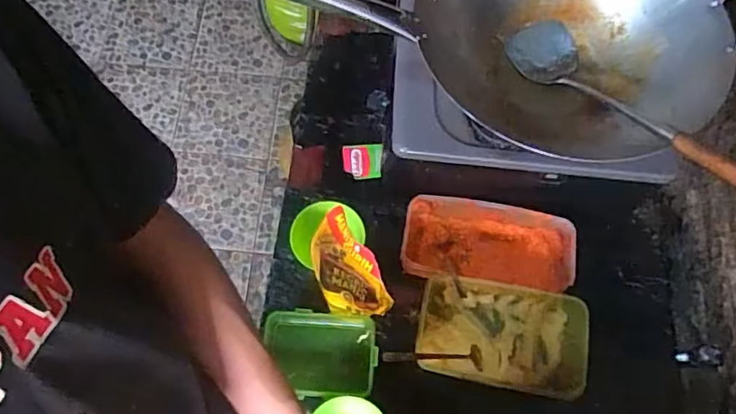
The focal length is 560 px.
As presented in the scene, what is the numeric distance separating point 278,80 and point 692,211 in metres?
1.23

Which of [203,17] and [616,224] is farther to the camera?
[203,17]

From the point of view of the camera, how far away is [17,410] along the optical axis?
0.25 m

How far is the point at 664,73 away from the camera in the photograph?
0.73 m

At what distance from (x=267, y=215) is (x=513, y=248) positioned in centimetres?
87.6

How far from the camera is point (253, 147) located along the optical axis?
66.05 inches

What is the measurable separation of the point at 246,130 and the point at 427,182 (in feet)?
3.08

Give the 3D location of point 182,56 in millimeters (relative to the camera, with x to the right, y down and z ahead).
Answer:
(-603, -489, 1820)

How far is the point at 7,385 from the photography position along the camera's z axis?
0.24m

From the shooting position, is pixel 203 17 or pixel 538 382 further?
pixel 203 17

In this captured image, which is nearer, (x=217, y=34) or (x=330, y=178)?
(x=330, y=178)

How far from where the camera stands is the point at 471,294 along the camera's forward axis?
855 mm

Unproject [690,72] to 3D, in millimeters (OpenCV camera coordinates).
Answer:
(408, -171, 711)

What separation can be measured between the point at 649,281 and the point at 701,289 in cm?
10.0

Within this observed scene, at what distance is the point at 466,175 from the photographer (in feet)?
2.89

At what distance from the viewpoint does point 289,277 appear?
889 mm

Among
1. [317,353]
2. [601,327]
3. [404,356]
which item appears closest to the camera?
[404,356]

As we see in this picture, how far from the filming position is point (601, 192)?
0.93 m

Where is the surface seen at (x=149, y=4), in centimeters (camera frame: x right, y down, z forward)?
(-74.4, -69.2, 190.3)

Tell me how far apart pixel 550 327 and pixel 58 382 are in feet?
2.32

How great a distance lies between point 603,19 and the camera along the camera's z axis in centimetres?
80.4

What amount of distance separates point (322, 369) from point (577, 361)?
0.36m

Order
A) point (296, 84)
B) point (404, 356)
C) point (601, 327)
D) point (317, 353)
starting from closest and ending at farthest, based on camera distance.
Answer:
1. point (404, 356)
2. point (317, 353)
3. point (601, 327)
4. point (296, 84)
